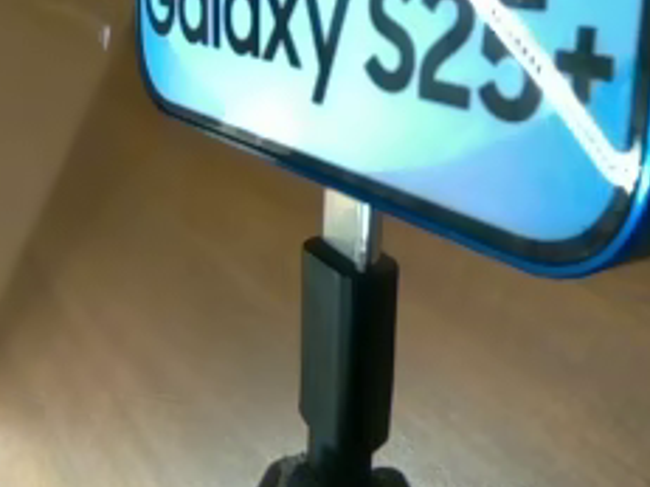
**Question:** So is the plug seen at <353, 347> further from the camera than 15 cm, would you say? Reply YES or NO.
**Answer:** NO

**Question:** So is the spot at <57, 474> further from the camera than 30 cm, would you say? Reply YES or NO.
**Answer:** YES

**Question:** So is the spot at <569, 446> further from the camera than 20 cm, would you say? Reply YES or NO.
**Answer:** YES

